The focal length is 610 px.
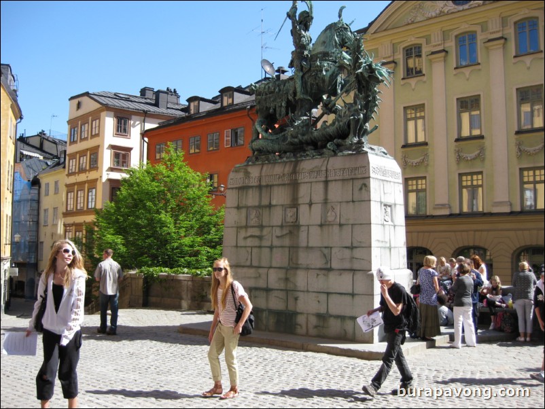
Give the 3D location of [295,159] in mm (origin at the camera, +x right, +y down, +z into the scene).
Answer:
(452, -896, 12133)

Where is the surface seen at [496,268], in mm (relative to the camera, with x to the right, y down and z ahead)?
(9225, 2618, 25203)

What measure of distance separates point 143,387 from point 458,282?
20.4 ft

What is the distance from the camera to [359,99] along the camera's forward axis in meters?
11.7

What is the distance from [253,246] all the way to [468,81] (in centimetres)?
1865

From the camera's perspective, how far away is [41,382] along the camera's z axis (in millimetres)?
5992

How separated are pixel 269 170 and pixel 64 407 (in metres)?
6.88

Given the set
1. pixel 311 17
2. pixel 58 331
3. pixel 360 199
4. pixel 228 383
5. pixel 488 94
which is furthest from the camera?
pixel 488 94

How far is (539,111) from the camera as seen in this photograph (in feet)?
80.4

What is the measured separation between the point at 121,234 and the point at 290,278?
16321 mm

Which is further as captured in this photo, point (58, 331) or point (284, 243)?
point (284, 243)

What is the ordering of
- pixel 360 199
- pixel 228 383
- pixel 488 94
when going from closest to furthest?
pixel 228 383 → pixel 360 199 → pixel 488 94

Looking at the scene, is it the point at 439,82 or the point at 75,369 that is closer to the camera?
the point at 75,369

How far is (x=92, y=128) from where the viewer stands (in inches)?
1908

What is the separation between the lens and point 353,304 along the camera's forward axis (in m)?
10.6

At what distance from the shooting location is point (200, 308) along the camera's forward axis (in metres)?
17.9

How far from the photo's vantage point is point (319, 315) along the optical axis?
437 inches

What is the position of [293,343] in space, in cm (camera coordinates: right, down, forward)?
(36, 240, 1056)

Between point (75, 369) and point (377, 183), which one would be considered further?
point (377, 183)

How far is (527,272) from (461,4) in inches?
760

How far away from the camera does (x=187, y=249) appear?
949 inches

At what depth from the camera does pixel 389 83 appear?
12.3m

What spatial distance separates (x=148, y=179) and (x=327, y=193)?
675 inches
